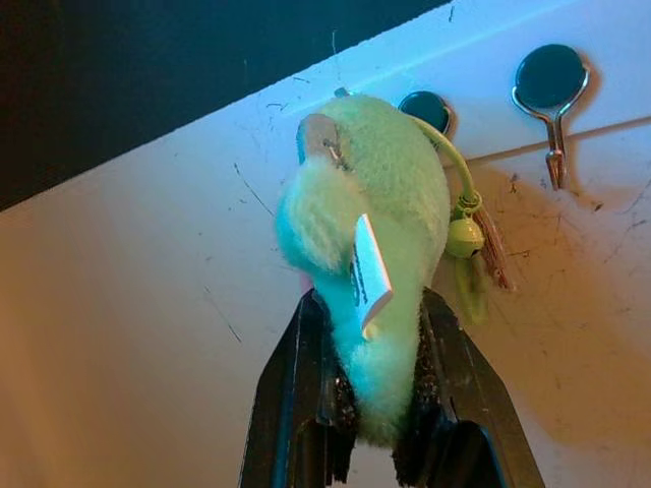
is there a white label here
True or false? True
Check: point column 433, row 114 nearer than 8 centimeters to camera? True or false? False
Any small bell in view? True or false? True
